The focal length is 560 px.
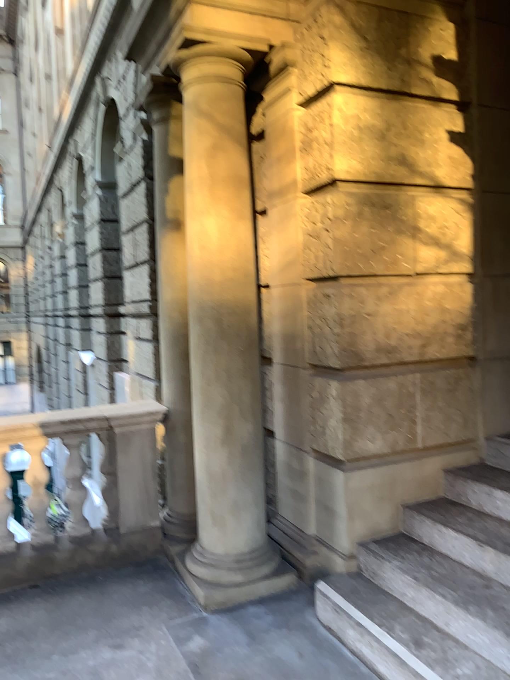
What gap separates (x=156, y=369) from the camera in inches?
151

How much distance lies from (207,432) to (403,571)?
124cm

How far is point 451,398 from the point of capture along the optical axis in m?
3.42

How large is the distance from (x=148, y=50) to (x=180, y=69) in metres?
0.69

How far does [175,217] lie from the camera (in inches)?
148

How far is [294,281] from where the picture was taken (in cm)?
338

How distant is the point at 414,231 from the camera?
328 cm

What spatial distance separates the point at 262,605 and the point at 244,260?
192cm

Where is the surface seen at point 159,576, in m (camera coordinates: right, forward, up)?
(-0.58, 3.47, -1.50)

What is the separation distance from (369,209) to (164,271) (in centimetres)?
146

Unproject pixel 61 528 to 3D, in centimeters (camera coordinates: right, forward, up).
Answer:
(-122, 357, -124)

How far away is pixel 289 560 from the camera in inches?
132

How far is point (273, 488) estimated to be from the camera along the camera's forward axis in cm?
369

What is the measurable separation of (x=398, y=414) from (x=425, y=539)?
0.69 metres

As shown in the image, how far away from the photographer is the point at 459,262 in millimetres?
3457

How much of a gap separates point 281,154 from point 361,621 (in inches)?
102

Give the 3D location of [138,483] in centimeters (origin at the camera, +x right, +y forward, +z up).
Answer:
(-76, 371, -99)

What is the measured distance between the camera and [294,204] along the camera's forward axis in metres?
3.34

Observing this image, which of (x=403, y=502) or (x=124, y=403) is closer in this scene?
(x=403, y=502)

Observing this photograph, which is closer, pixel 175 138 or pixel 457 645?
pixel 457 645

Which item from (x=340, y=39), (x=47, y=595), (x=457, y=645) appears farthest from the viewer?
(x=47, y=595)

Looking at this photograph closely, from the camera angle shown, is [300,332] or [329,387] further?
[300,332]

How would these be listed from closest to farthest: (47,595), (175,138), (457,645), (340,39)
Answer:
(457,645), (340,39), (47,595), (175,138)
